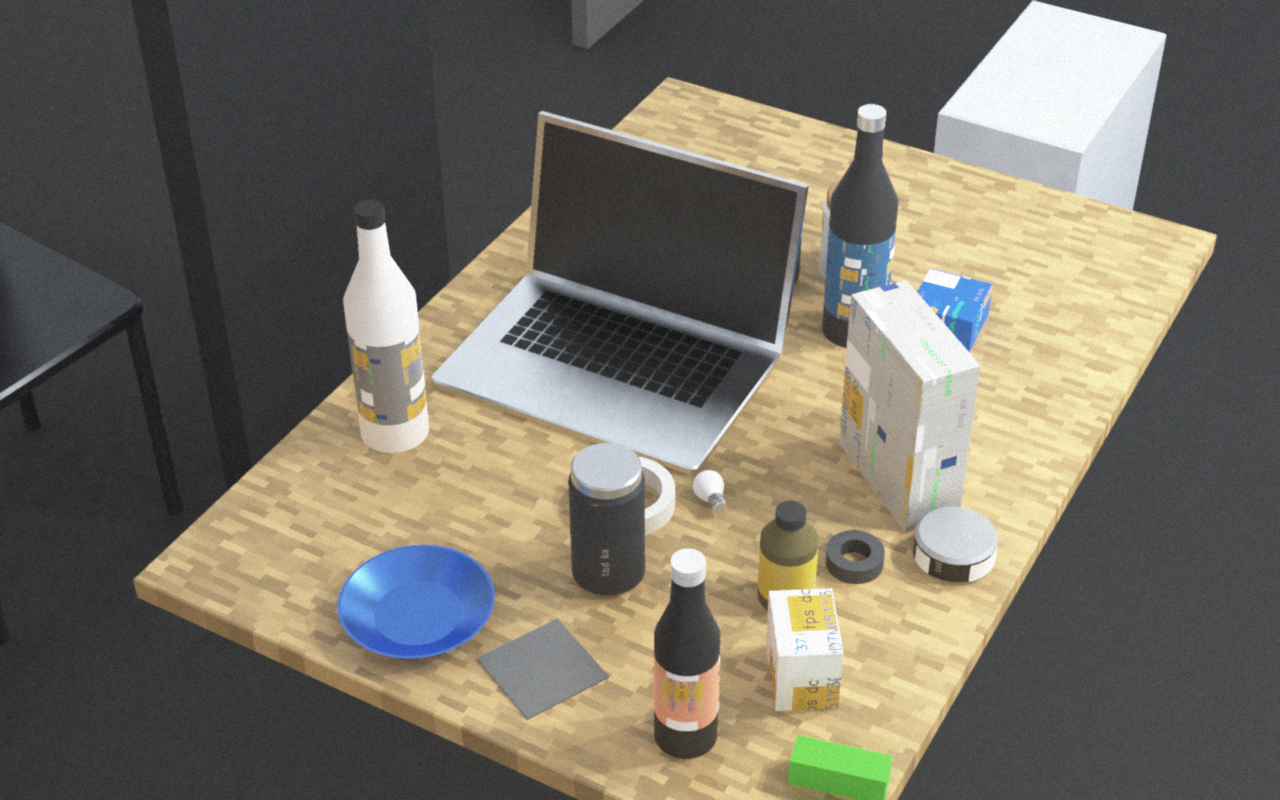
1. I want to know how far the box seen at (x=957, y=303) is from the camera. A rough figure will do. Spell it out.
two hundred twenty-six centimetres
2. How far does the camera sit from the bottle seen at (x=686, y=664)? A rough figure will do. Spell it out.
one hundred seventy-two centimetres
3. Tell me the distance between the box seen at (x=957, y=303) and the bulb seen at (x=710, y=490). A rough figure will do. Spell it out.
forty-two centimetres
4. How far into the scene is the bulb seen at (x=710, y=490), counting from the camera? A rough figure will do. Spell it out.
two hundred five centimetres
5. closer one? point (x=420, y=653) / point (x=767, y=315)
point (x=420, y=653)
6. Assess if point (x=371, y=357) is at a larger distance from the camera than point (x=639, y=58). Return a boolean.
false
